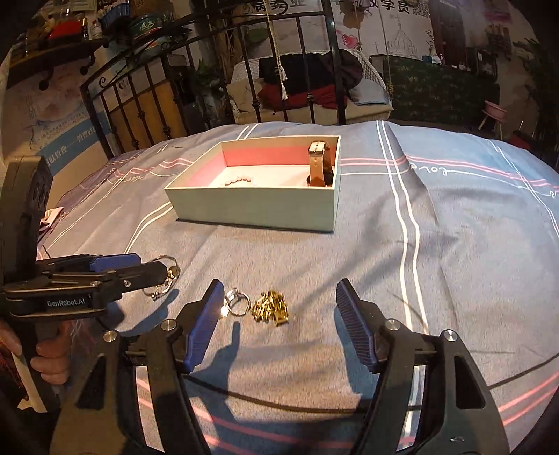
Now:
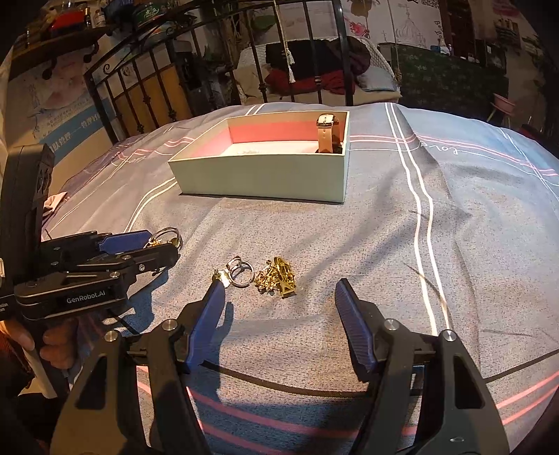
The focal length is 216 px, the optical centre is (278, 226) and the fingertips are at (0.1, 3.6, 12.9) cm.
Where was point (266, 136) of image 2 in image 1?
[259, 160]
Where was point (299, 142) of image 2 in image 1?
[291, 167]
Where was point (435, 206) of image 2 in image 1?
[422, 234]
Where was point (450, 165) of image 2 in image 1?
[438, 189]
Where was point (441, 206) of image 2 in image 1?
[427, 233]
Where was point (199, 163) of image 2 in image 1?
[195, 192]
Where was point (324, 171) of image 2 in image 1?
[314, 202]
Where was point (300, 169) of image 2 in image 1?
[291, 200]
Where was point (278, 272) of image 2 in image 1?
[271, 304]
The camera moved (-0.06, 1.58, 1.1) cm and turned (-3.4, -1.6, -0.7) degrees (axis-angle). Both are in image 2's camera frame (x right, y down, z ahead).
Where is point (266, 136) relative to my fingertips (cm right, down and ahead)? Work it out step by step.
Same point in image 1: (259, 160)
Lens distortion: too large to triangulate
Depth ~ 32.1 cm
Right of the camera ~ -1.9 cm
Down from the camera ~ -14.2 cm
Offset = (right, down, depth) - fingertips = (-1.9, -14.2, 32.1) - (0.1, 3.6, 12.9) = (-2.0, -17.8, 19.2) cm
Is that point where the fingertips would close? no
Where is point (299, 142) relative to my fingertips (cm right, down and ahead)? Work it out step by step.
Same point in image 1: (291, 167)
Lens distortion: too large to triangulate
Depth ~ 30.4 cm
Right of the camera ~ 3.1 cm
Down from the camera ~ -12.4 cm
Offset = (right, down, depth) - fingertips = (3.1, -12.4, 30.4) - (0.1, 3.6, 12.9) = (3.0, -16.0, 17.5) cm
Is that point where the fingertips would close? no
